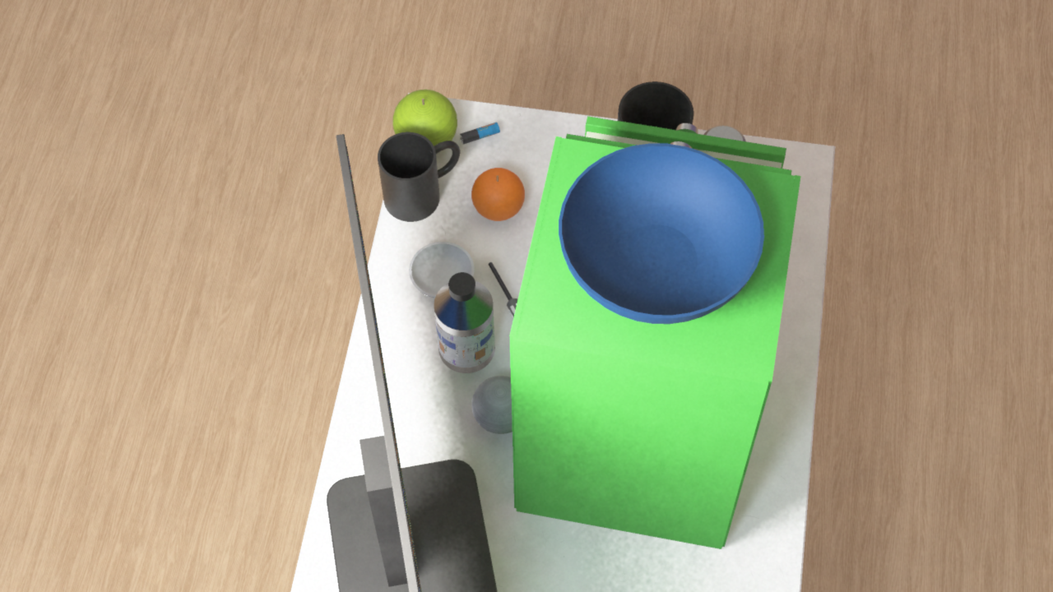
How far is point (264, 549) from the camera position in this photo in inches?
99.55

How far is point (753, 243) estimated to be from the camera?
1.485 m

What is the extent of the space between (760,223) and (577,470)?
37.7cm

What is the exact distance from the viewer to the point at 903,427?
262.6 cm

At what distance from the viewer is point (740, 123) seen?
2.916 m

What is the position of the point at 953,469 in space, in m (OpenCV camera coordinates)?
(0.674, 0.274, 2.590)

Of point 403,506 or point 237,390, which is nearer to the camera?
point 403,506

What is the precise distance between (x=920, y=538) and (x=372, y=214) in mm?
1055

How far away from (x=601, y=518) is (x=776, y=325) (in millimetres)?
416

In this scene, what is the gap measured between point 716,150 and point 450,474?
1.542 feet

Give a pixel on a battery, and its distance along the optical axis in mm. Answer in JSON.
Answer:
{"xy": [480, 133], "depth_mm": 2080}

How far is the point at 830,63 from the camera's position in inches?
117.33

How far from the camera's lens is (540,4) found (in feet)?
10.005

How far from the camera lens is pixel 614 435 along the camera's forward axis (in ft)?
5.305

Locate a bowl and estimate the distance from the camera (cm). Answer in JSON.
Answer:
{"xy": [438, 265], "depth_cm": 199.6}

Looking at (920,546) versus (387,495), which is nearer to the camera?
(387,495)

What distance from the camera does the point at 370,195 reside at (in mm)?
2845

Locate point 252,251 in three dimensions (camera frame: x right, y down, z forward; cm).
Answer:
(-46.6, -7.6, 279.1)

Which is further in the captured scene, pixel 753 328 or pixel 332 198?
pixel 332 198
